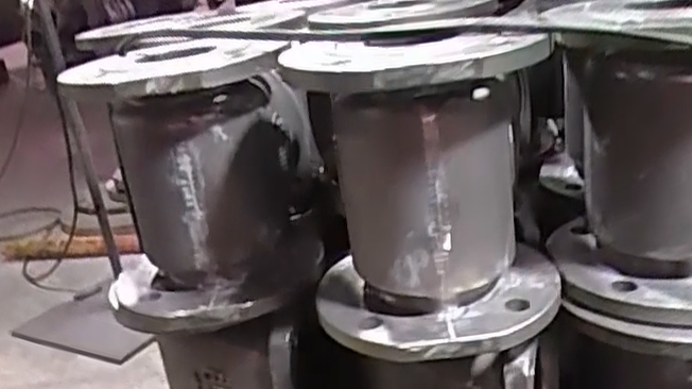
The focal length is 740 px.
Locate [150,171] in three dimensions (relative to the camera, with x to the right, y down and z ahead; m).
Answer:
(-0.147, -0.017, 0.551)

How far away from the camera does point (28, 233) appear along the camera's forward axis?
1.84 meters

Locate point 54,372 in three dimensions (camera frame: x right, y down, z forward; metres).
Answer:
(-0.517, 0.315, 1.306)

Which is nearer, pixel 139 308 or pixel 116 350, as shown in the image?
pixel 139 308

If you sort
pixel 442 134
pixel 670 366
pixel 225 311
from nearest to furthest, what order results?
pixel 442 134 < pixel 670 366 < pixel 225 311

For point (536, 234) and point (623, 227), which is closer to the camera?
point (623, 227)

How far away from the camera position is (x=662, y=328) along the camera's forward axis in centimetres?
47.0

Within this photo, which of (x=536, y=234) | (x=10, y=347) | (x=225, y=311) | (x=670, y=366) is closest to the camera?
(x=670, y=366)

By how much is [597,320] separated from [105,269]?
4.029 ft

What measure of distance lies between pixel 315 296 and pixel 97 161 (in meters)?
1.05

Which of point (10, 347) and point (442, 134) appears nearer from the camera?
point (442, 134)

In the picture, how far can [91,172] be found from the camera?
151.2 cm

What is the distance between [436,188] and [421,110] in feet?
0.17

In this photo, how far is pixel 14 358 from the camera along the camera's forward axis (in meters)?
1.38

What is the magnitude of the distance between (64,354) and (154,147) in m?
0.94

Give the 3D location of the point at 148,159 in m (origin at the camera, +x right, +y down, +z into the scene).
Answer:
(-0.145, -0.025, 0.540)

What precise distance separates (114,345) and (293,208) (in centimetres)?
67.4

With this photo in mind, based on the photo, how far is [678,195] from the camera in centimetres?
48.5

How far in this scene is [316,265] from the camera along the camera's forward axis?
23.59 inches

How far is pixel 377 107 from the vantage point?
17.63 inches

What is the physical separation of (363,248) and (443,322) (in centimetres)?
13.4

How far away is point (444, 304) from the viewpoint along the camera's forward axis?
49.6 centimetres

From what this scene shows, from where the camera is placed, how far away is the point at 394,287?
0.51 m
